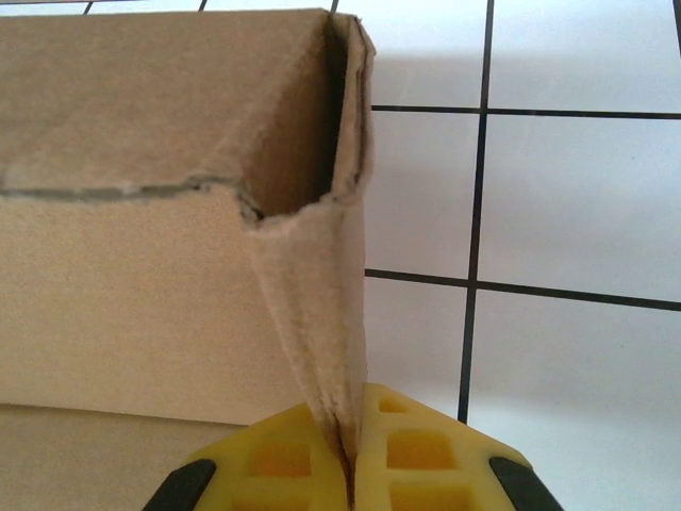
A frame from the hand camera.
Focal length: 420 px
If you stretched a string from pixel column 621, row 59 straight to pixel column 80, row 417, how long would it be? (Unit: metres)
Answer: The distance separating pixel column 621, row 59 and pixel column 80, row 417 is roughly 0.321 metres.
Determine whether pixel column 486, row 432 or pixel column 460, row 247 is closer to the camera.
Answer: Of the two, pixel column 486, row 432 and pixel column 460, row 247, the one nearest the camera is pixel column 486, row 432.
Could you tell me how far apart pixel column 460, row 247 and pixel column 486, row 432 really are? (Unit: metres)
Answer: A straight line from pixel column 460, row 247 to pixel column 486, row 432 would be 0.082 metres long.
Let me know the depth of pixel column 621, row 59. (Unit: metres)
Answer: From where the picture was taken, pixel column 621, row 59 is about 0.226 metres away.
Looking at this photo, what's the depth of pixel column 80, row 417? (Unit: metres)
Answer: The depth of pixel column 80, row 417 is 0.178 metres.
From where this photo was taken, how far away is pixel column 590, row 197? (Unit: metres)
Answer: The camera sees pixel column 590, row 197 at a depth of 0.199 metres.
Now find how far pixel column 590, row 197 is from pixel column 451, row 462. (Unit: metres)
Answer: Between pixel column 451, row 462 and pixel column 590, row 197, the distance is 0.181 metres.
